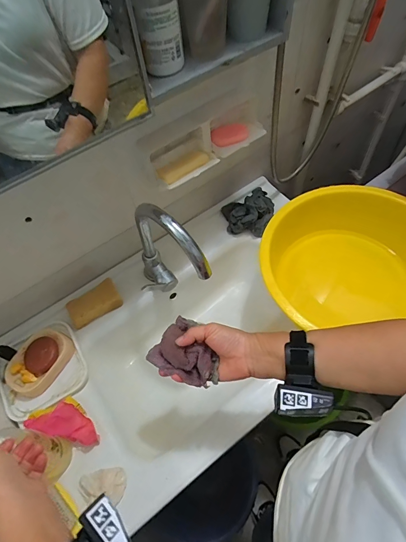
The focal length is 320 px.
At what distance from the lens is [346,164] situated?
1246 millimetres

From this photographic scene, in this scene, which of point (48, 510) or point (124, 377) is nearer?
point (48, 510)

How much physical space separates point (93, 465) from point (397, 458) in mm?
538

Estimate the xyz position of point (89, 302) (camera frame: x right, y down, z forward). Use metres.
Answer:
(-0.249, 0.069, 0.706)

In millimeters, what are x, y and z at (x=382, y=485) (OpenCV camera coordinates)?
(128, 154, 230)

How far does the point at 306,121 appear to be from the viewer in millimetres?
848

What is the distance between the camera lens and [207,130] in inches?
24.11

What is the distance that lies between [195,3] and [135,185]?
1.014ft

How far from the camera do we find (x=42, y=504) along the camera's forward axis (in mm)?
325

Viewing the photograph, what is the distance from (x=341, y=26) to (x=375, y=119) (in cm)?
47.4

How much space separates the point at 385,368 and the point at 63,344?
0.595 meters

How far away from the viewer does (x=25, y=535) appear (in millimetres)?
294

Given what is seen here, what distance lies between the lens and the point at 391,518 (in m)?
0.208

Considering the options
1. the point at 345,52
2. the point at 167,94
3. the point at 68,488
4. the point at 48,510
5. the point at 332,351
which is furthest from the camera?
the point at 345,52

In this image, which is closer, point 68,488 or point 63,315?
point 68,488

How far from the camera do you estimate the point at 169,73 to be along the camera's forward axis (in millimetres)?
464

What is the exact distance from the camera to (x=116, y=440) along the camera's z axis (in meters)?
0.613

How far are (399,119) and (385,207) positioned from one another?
0.598 m

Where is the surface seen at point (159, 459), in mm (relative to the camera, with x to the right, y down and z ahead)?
(-82, 350, 598)

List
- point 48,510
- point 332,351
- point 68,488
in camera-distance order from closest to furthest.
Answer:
point 48,510, point 332,351, point 68,488

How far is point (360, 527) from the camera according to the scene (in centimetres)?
22.4

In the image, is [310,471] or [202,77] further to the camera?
[202,77]

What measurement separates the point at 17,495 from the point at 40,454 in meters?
0.091
